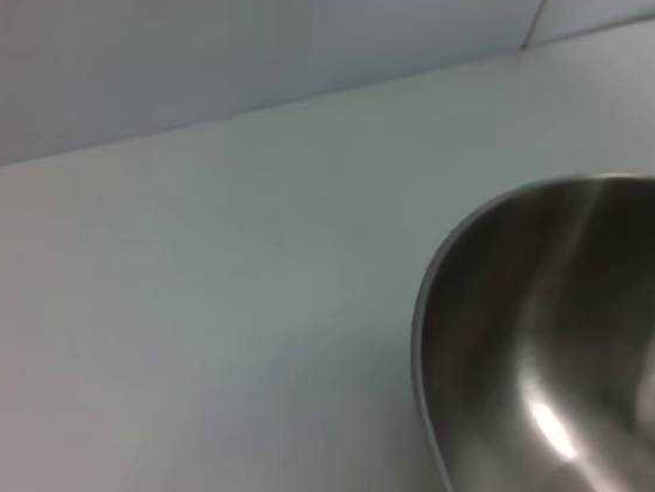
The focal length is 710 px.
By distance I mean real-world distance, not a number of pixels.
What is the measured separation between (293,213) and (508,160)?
5.84 inches

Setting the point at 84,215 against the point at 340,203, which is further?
the point at 340,203

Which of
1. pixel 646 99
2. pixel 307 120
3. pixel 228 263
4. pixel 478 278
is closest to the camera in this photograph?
pixel 478 278

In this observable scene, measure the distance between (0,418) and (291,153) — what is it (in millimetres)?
208

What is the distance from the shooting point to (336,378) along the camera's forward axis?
11.63 inches

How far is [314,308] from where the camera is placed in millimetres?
321

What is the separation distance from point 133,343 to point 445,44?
1.018 ft

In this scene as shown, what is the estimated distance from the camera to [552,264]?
0.293 meters

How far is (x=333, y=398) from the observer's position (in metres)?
0.288

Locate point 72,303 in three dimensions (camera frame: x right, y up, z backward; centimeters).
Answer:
(-10.7, -2.4, -29.7)

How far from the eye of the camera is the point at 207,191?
1.196ft

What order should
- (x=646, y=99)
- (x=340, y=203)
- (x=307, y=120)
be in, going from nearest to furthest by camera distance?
(x=340, y=203), (x=307, y=120), (x=646, y=99)

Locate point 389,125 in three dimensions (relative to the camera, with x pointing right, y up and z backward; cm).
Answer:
(3.8, 7.3, -43.9)

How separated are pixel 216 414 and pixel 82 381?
5.3 cm

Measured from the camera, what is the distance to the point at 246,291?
1.052ft

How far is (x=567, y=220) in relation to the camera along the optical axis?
0.285m

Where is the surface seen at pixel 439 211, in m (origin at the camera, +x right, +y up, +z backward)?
(0.060, 0.019, -0.388)

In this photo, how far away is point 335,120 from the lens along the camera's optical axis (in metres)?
0.432

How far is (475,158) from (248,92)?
13.9 cm

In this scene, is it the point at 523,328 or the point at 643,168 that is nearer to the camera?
the point at 523,328

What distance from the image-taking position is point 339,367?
300 millimetres

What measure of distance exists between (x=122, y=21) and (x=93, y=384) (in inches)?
6.68

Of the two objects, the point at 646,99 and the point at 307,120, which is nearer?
the point at 307,120
